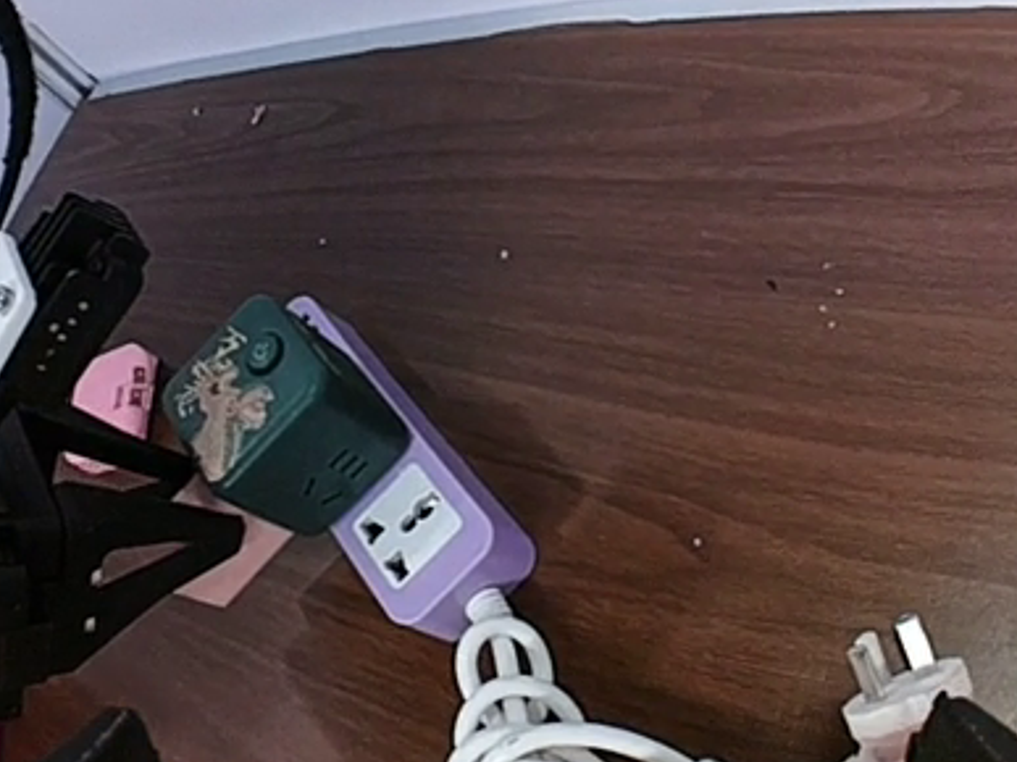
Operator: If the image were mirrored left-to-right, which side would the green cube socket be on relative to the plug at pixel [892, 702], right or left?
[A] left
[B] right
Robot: B
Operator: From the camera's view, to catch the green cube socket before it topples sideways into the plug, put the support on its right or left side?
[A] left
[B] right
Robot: B
